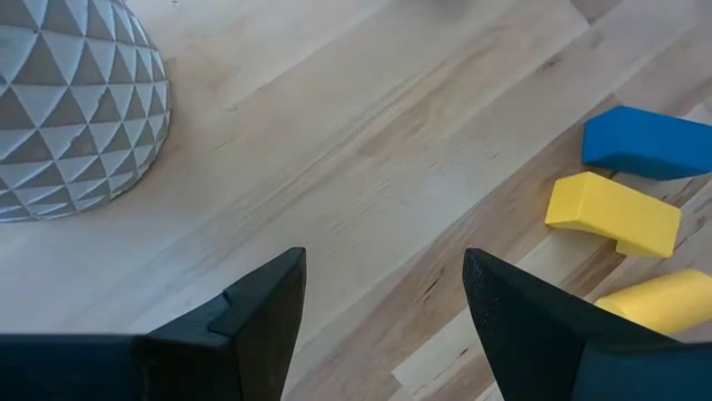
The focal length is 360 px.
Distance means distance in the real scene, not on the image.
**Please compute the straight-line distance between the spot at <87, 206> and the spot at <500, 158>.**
22.8 centimeters.

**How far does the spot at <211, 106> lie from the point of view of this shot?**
20.5 centimeters.

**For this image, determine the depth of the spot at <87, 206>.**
17.5 centimeters.

